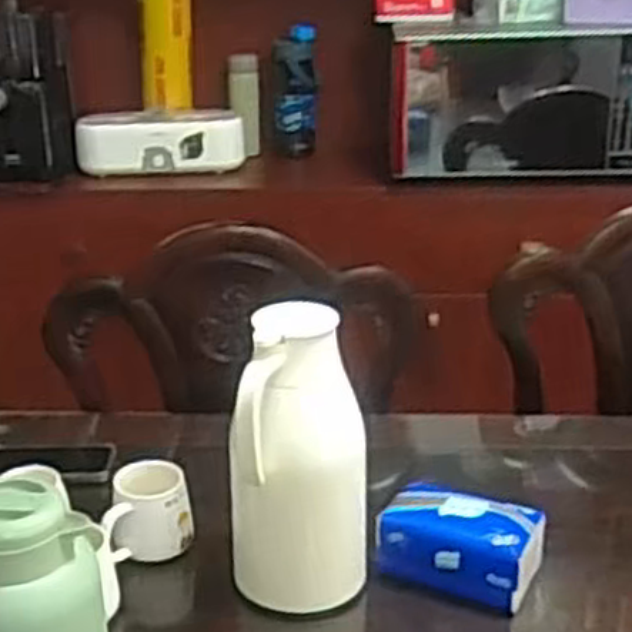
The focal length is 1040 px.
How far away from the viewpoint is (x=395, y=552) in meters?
1.132

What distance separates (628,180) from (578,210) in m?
0.126

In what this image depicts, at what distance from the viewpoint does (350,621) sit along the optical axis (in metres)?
1.132

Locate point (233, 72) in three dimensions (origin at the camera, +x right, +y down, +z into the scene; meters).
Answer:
(-0.187, -0.542, 2.363)

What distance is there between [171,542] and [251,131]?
4.680 feet

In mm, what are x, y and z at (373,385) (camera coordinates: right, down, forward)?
(87, 108, 1605)

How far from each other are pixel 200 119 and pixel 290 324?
4.337 ft

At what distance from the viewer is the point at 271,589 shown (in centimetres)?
109.1

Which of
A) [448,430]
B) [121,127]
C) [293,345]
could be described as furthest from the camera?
[121,127]

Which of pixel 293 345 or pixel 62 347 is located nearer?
pixel 293 345

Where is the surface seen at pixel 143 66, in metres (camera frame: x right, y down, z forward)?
(-0.381, -0.547, 2.316)

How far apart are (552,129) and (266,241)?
2.979 feet

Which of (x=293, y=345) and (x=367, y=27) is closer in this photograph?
(x=293, y=345)

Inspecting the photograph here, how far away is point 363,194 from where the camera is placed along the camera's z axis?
2.393m

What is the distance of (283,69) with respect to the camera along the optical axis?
7.703 ft

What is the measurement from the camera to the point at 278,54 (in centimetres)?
234.3

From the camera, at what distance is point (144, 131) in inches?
85.49

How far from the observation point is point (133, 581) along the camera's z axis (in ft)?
3.831

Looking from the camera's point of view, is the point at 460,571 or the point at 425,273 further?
the point at 425,273

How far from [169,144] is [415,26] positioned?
1.812ft

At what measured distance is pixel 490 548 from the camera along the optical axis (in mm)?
1086

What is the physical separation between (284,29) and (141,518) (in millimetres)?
1486

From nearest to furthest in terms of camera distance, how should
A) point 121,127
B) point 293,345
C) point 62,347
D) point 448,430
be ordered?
point 293,345
point 62,347
point 448,430
point 121,127
